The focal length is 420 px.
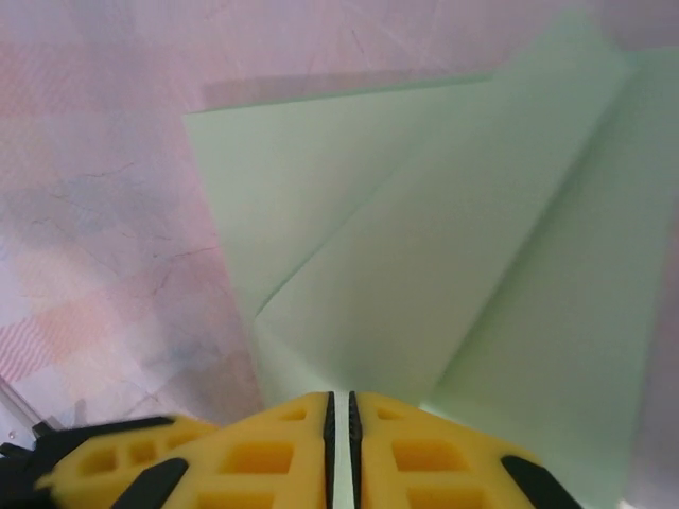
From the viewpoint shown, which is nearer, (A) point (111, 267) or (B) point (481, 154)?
(B) point (481, 154)

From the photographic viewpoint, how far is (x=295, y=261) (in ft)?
0.346

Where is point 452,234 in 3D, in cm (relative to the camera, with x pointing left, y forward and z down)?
(-2.2, 7.6, -0.4)

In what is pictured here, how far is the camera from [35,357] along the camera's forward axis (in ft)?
1.110

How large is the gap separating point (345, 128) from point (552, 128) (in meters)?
0.037

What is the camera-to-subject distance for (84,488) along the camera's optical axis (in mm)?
111

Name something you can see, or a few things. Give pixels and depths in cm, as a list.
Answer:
- creased paper (446, 244): 7.8 cm

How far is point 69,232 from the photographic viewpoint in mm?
193

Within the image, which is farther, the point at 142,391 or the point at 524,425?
the point at 142,391

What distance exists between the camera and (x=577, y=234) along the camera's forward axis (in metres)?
0.064

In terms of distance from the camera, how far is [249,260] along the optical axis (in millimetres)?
117

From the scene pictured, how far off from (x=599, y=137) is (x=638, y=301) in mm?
25

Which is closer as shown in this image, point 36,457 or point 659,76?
point 659,76

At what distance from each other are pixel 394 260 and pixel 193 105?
67mm

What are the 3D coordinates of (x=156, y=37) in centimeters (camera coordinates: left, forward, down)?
(4.6, 10.7, -5.6)

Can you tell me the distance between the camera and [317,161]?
0.090 metres

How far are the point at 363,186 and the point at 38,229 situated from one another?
20.9 centimetres

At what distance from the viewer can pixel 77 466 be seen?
0.118 metres
